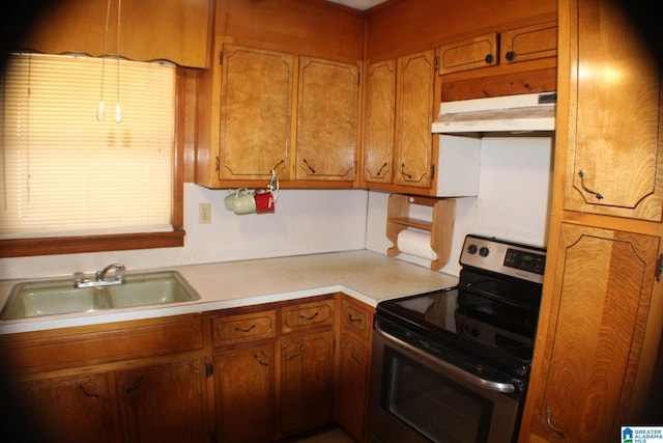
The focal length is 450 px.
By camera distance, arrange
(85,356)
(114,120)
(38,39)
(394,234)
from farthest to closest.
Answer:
(394,234), (114,120), (85,356), (38,39)

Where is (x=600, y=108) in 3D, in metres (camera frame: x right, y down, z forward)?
(0.72, -0.30, 1.19)

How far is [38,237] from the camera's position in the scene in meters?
2.03

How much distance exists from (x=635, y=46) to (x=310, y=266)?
70.1 inches

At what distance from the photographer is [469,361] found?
5.13 ft

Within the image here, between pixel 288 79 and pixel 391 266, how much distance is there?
1.16 m

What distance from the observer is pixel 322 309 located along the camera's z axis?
2.17 metres

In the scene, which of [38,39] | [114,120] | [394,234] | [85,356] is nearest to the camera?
[38,39]

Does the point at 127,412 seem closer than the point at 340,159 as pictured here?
Yes

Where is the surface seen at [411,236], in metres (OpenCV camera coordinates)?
(0.44, 0.08, 2.45)

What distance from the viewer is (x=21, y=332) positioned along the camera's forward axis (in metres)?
1.55

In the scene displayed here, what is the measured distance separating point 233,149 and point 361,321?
1.00 meters

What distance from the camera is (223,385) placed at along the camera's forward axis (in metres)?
1.96

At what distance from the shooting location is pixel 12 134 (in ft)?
6.39

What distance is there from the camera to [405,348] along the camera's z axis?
180cm

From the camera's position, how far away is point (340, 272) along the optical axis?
239cm

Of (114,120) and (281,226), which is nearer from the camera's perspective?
(114,120)

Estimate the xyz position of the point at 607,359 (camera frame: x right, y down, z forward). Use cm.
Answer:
(76, 38, 123)

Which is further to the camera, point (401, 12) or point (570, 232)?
point (401, 12)

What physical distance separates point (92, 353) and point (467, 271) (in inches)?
65.2

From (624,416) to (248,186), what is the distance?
1700 mm

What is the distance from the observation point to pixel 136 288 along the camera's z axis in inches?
84.9

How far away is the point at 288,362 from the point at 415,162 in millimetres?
1125
